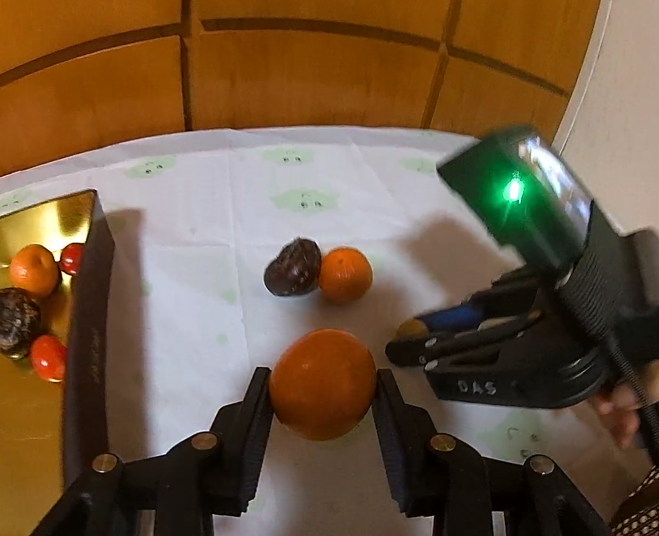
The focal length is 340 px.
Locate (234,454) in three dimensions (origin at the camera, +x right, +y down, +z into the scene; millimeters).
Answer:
(-23, 45, 71)

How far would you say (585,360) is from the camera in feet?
0.293

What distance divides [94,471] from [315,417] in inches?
2.57

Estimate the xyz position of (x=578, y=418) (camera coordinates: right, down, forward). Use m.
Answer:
(0.198, 0.114, 0.193)

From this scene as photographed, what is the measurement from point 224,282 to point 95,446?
0.488 feet

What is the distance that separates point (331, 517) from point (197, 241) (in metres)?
0.229

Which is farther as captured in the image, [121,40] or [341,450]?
[121,40]

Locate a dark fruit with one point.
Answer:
[11, 323]

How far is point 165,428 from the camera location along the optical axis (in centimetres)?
15.8

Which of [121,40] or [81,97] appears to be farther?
[81,97]

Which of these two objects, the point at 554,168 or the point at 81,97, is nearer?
the point at 554,168

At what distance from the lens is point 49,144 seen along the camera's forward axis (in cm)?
35.6

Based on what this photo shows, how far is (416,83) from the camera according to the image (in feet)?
1.589

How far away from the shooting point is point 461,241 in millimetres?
330

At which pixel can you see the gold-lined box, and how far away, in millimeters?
[89,290], 171 millimeters

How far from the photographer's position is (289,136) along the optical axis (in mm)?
443

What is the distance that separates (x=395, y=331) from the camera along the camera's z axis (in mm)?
236

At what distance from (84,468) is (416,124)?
0.615 m

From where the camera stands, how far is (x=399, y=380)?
0.676ft
